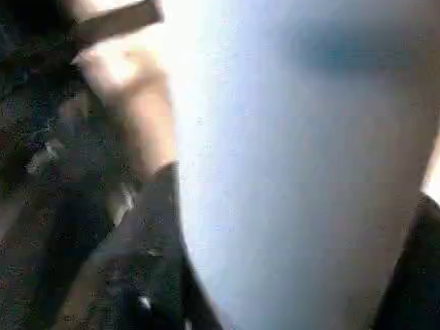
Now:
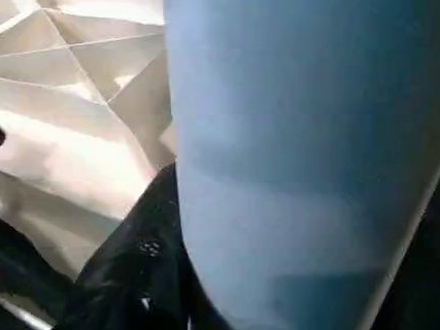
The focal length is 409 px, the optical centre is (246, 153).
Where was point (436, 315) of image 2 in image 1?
on the gripper
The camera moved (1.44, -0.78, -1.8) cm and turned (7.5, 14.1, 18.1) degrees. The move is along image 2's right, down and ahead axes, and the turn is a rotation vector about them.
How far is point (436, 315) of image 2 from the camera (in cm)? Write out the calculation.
Same point in image 1: it moves with the camera, so can't triangulate
Depth by eye ≈ 6.5 cm
